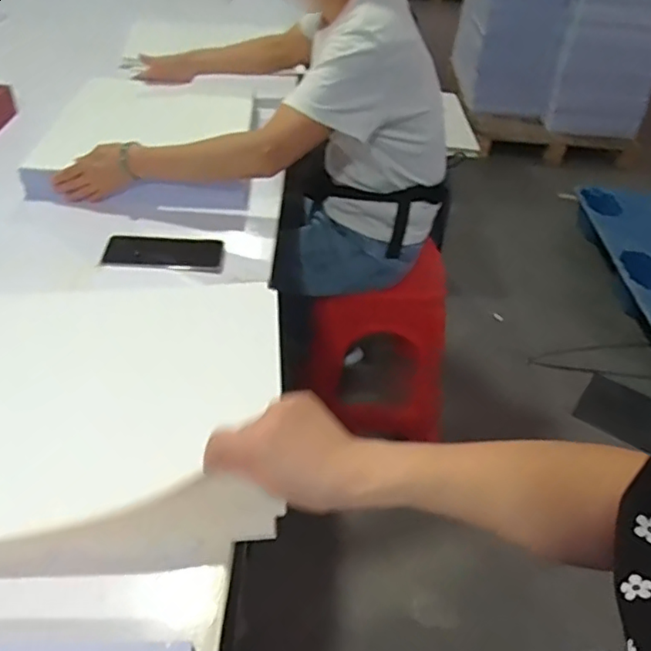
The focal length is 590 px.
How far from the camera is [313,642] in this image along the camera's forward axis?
117.5 centimetres

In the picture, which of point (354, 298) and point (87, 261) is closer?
point (87, 261)

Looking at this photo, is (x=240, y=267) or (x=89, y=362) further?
(x=240, y=267)

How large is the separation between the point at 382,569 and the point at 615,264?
1.47m

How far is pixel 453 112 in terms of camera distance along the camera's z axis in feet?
5.43

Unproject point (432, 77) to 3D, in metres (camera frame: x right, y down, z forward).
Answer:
(0.182, -0.423, 1.006)

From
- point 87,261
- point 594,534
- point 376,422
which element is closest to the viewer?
point 594,534

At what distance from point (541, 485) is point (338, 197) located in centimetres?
84.8

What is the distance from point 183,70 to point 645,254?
5.525ft

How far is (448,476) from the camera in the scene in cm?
41.9

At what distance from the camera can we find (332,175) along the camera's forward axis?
3.795ft

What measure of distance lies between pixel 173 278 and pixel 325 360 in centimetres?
55.4

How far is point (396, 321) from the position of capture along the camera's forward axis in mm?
1266

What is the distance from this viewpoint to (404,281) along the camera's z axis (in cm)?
125.9

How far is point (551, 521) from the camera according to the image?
0.40 meters

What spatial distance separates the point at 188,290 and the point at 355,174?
458mm

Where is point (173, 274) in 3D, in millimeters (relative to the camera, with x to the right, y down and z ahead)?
(-211, -71, 818)

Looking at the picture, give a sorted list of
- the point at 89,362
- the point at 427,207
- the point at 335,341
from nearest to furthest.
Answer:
1. the point at 89,362
2. the point at 427,207
3. the point at 335,341

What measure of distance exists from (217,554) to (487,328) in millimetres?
1637

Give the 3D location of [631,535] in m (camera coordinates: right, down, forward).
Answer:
(0.165, 0.114, 0.319)

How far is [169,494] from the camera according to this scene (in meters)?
0.51

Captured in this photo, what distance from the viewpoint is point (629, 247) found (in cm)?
212.5

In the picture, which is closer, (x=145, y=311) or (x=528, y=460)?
(x=528, y=460)
